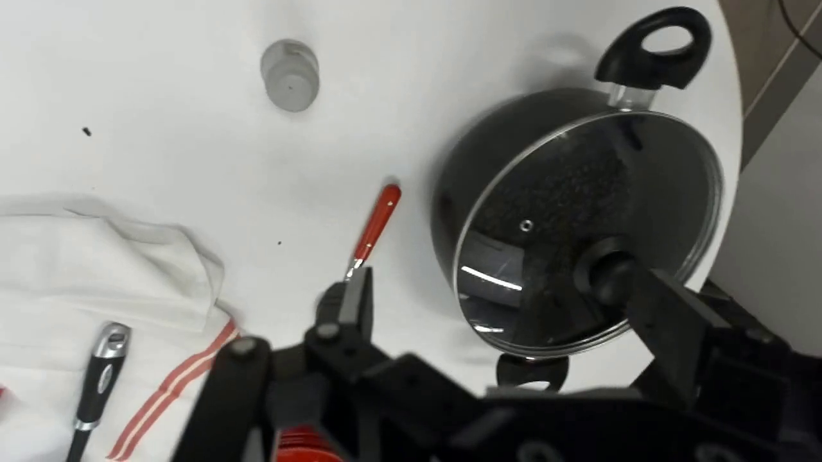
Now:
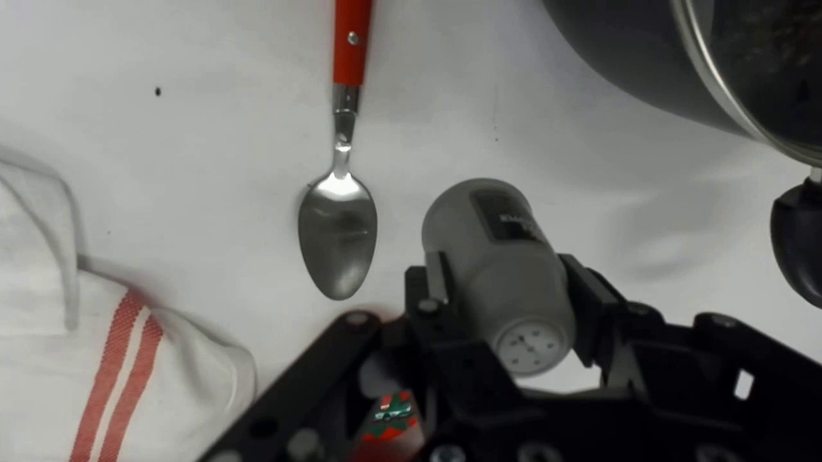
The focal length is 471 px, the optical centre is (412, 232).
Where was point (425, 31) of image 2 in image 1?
[398, 244]
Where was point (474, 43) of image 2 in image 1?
[417, 251]
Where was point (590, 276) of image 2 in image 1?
on the gripper
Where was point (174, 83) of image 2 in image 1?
[288, 243]
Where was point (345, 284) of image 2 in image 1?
hidden
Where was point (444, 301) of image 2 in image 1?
on the gripper
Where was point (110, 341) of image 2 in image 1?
[216, 339]
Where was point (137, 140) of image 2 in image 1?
[263, 259]
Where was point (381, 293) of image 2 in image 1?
hidden
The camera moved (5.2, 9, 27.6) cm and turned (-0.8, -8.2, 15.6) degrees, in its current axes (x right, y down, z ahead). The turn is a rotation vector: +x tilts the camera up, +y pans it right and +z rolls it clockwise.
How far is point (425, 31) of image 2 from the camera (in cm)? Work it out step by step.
In image 1: (398, 244)
Lens distortion: small
Without the rotation = (398, 244) rotated by (0.8, 8.2, -15.6) degrees = (468, 232)
Shift in y = 232 − 31 = 201 px
Pixels from centre = 232 − 232 = 0 px
Depth = (focal length × move down − pixels from centre × move ahead) / shift = (471 × 9 − 0 × 27.6) / 201 = (4239 − 0) / 201 = 4239 / 201 = 21.1 cm
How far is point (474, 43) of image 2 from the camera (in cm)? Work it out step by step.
In image 1: (417, 251)
Lens distortion: small
Without the rotation = (417, 251) rotated by (0.8, 8.2, -15.6) degrees = (488, 233)
Shift in y = 233 − 43 = 190 px
Pixels from centre = 233 − 232 = 1 px
Depth = (focal length × move down − pixels from centre × move ahead) / shift = (471 × 9 − 1 × 27.6) / 190 = (4239 − 27.6) / 190 = 4211.4 / 190 = 22.2 cm
